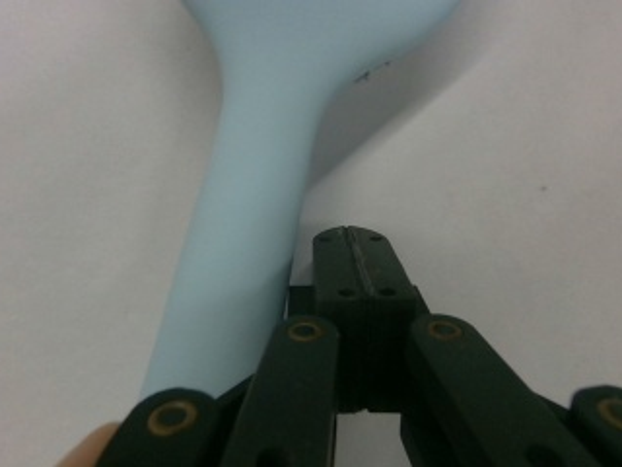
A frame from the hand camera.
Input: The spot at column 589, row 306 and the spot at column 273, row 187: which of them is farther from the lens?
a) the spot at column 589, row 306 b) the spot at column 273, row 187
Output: a
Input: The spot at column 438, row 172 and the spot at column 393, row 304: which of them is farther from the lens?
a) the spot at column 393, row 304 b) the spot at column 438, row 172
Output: b
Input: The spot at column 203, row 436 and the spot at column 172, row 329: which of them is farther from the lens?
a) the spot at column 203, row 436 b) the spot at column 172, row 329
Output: b
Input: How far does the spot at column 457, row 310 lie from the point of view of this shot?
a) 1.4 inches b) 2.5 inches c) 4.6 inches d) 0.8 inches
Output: c
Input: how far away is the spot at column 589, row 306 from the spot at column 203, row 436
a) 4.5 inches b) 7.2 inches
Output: a
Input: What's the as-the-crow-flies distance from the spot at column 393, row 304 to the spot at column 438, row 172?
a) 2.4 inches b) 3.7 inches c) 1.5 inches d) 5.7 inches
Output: a
